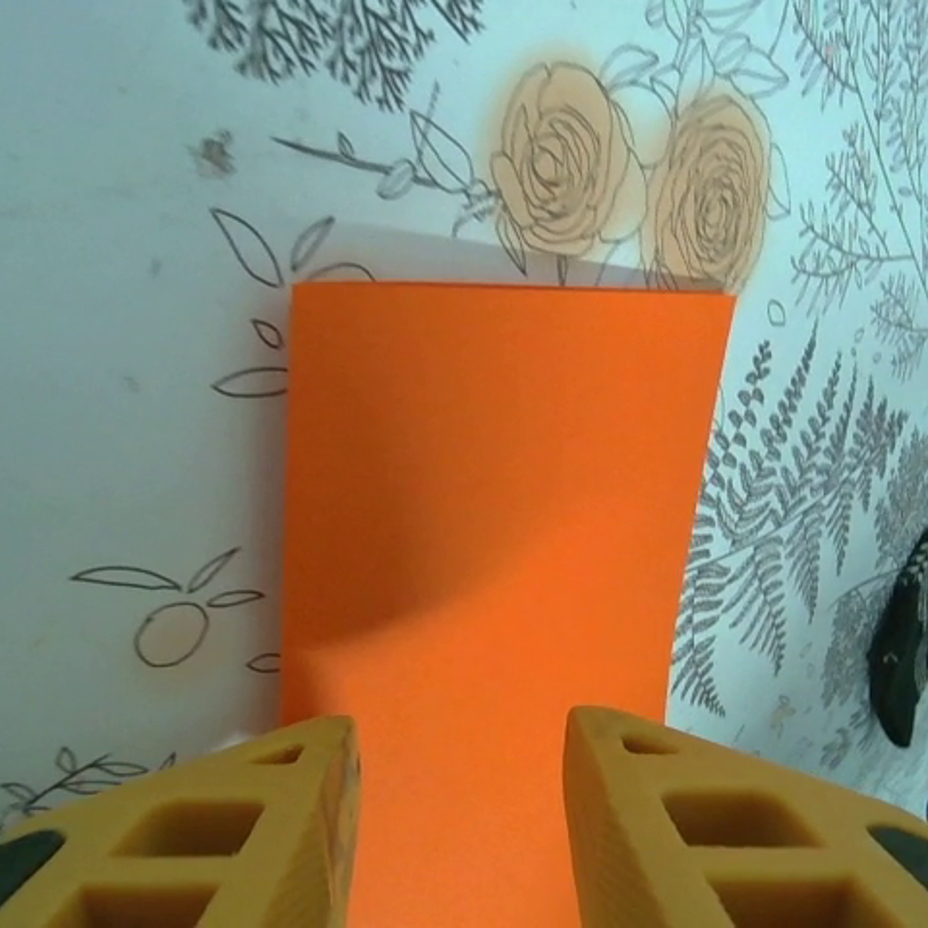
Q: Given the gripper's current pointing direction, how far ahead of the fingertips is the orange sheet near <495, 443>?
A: roughly 3.0 cm
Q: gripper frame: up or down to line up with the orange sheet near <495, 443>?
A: up
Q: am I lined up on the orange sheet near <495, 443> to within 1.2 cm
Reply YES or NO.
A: NO
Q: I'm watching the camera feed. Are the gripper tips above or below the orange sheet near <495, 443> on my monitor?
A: below
